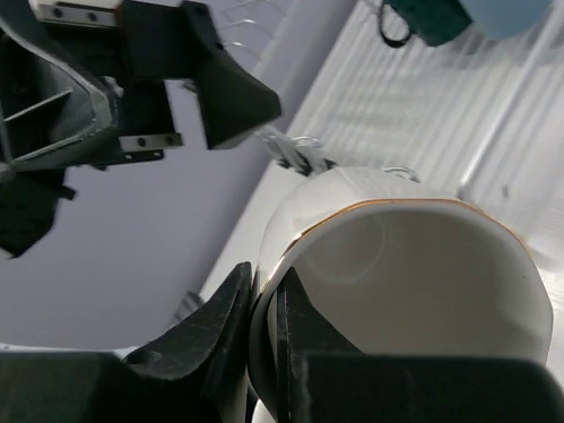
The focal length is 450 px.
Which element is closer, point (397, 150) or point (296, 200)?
point (296, 200)

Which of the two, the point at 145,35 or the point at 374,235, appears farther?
the point at 145,35

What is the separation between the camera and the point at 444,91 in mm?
568

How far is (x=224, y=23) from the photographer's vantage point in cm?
77.6

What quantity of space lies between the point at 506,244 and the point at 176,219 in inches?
29.12

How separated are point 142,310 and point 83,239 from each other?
17.8 centimetres

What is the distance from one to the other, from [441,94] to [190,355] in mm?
568

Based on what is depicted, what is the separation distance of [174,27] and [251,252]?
0.498 m

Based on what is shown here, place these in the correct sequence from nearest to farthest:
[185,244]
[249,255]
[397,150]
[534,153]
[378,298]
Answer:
[378,298] < [534,153] < [397,150] < [249,255] < [185,244]

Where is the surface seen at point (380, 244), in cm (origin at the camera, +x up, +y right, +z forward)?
(-1.4, 4.0, 18.0)

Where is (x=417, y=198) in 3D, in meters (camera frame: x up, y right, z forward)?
(0.003, 0.035, 0.116)

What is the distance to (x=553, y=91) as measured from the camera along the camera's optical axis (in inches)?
17.60

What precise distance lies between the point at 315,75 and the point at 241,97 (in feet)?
2.185

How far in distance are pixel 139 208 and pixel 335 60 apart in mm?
442

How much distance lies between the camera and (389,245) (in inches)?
7.03

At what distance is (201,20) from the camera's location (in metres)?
0.296

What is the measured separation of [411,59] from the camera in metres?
0.646

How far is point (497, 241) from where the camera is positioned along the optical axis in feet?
0.414

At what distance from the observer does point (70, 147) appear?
20.1 centimetres

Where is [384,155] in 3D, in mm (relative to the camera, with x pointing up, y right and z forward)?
(75, 139, 601)

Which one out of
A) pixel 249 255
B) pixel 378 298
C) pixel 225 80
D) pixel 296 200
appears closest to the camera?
pixel 296 200

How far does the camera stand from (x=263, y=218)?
0.772m

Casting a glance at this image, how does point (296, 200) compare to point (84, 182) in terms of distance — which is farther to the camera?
point (84, 182)
